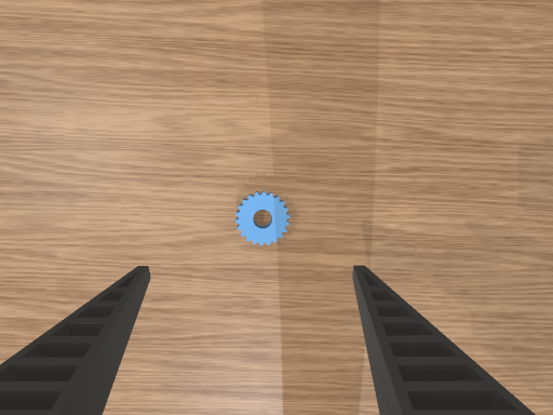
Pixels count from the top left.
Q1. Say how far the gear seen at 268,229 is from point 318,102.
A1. 107 mm

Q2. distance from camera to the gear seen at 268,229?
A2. 321 mm

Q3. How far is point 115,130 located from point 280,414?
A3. 269 mm

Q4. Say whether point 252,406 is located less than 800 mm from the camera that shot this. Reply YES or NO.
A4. YES

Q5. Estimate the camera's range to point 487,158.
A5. 336 mm

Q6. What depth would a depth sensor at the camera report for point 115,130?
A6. 323 mm

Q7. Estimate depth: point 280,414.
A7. 353 mm

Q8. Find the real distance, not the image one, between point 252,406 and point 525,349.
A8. 237 mm

